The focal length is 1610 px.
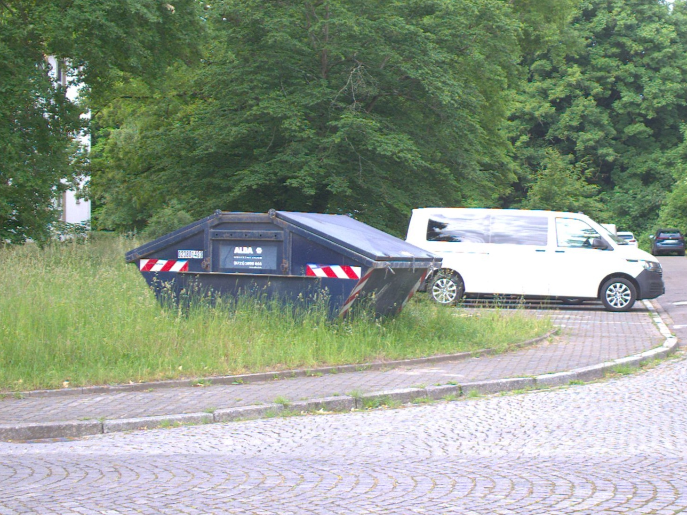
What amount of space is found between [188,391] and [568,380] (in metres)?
4.16

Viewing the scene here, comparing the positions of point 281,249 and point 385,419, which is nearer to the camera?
point 385,419

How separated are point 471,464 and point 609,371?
26.0 feet

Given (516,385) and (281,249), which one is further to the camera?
(281,249)

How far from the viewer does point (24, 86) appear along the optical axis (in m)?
33.7

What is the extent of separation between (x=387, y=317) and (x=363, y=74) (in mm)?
30228

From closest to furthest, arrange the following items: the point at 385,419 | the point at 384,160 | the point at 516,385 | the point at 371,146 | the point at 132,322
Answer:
the point at 385,419, the point at 516,385, the point at 132,322, the point at 384,160, the point at 371,146

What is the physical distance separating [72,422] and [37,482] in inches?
152

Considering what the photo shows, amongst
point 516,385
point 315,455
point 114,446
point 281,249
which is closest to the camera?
point 315,455

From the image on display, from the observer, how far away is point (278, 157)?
164ft

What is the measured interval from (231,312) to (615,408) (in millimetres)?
5260

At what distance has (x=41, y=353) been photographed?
630 inches

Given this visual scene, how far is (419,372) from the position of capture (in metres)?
17.5

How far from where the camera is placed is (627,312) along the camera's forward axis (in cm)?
3113

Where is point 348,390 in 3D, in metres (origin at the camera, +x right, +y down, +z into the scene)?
(0.05, 1.28, 15.66)

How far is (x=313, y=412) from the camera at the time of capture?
14.5 m

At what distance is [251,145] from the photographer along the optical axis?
51969 millimetres

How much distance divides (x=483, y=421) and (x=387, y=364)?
4542 millimetres

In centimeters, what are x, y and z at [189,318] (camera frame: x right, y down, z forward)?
(-170, 66, 1778)

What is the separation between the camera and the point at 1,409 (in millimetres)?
14175

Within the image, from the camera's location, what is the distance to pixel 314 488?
30.5 ft

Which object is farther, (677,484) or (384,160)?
(384,160)

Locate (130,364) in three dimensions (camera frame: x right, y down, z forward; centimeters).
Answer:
(-214, 107, 1620)
